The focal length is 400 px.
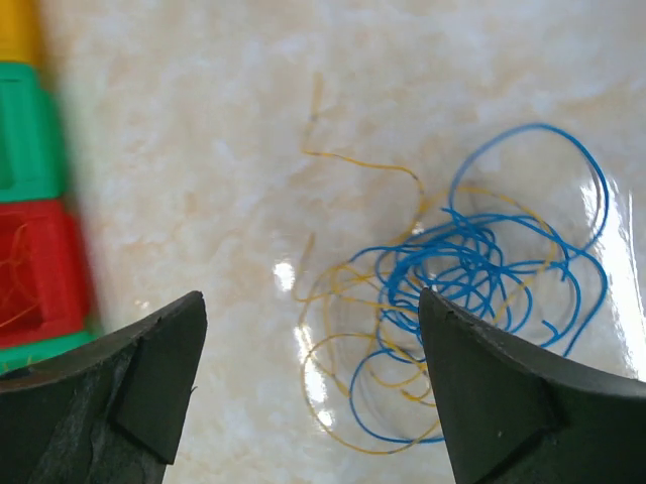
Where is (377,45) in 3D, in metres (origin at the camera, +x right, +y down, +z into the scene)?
(0.033, -0.123, 0.241)

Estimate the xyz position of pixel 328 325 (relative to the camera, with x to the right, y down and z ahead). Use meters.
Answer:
(0.004, 0.055, 0.274)

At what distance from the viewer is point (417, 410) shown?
25.2 centimetres

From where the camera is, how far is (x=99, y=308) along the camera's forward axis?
380 millimetres

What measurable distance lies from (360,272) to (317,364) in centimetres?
7.6

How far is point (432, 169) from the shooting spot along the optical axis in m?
0.234

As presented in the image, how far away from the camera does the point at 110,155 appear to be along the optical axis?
0.353 m

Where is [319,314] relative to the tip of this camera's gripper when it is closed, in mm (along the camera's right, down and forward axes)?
(1, 28, 127)

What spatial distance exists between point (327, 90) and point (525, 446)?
233 mm

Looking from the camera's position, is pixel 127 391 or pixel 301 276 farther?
pixel 301 276

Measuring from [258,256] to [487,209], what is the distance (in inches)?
6.28

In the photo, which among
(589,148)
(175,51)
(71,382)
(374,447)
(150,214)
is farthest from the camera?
(150,214)

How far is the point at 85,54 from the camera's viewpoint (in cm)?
35.6

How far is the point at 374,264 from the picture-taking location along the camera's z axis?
0.837 ft

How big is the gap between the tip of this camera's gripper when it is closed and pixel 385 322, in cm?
11.9

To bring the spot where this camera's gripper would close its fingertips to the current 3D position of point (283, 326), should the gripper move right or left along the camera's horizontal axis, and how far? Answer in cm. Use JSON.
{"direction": "left", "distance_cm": 2.5}

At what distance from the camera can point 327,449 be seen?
284 mm

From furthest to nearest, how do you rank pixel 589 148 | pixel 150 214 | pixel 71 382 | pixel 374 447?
pixel 150 214 → pixel 374 447 → pixel 589 148 → pixel 71 382

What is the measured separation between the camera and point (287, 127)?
273 millimetres

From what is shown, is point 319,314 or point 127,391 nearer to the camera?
point 127,391

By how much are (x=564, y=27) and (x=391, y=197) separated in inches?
4.87

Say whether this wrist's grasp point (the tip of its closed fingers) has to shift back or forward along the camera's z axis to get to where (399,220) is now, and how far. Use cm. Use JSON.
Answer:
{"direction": "forward", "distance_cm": 9.6}

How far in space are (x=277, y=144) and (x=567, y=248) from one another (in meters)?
0.191

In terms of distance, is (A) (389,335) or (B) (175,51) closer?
(A) (389,335)

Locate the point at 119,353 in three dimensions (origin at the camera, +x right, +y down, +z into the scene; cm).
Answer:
(-4.5, 2.4, 8.6)

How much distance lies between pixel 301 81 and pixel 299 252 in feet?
0.382

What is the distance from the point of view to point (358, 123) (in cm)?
25.1
